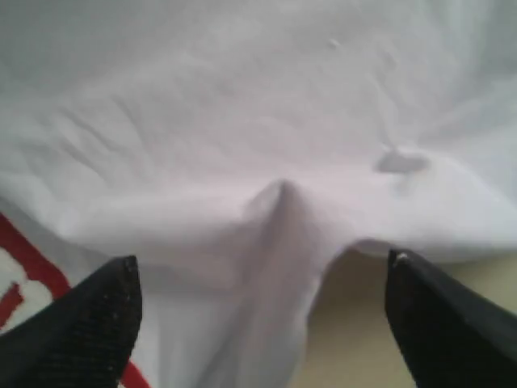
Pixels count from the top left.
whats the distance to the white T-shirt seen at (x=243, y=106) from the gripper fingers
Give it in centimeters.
My estimate: 9.4 centimeters.
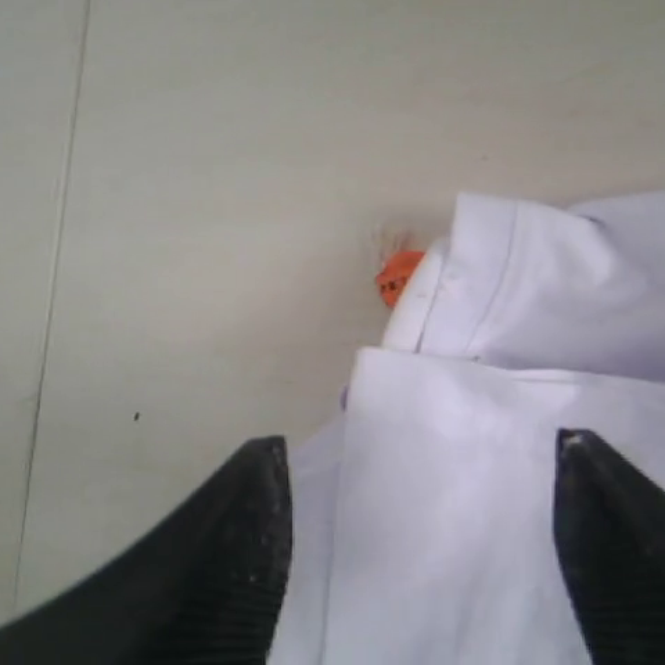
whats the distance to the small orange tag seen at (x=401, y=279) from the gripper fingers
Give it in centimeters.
My estimate: 13.7 centimeters.
